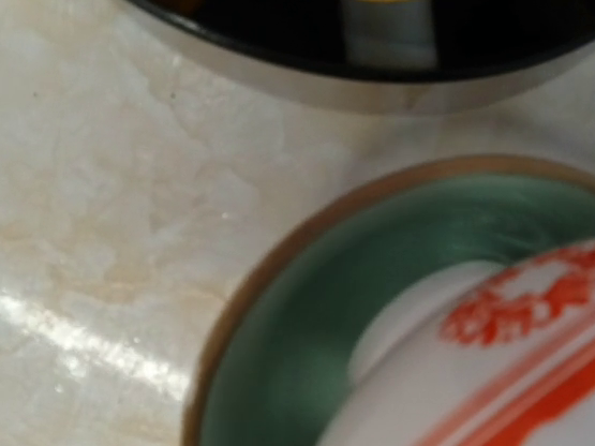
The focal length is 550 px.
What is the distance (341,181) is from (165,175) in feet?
0.17

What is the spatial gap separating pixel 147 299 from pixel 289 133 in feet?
0.21

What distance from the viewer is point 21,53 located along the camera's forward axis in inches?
5.80

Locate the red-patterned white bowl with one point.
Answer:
(515, 365)

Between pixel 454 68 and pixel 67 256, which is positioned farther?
pixel 67 256

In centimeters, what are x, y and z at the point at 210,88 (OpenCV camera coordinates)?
(-2.5, -3.8, 15.2)

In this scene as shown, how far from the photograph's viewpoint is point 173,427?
0.17 meters

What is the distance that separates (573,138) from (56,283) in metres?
0.17

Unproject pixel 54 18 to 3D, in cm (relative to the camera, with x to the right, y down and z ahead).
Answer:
(-7.1, -6.0, 14.6)

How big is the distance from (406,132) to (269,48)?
5.2 cm

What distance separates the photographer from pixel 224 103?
15.3 centimetres

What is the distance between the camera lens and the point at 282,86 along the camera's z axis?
15.3 cm

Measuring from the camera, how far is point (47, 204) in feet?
0.51

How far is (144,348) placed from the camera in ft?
0.54

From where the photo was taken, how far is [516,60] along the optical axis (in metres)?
0.13

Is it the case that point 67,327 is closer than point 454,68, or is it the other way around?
point 454,68

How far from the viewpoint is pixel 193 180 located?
0.512ft

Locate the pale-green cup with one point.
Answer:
[300, 322]
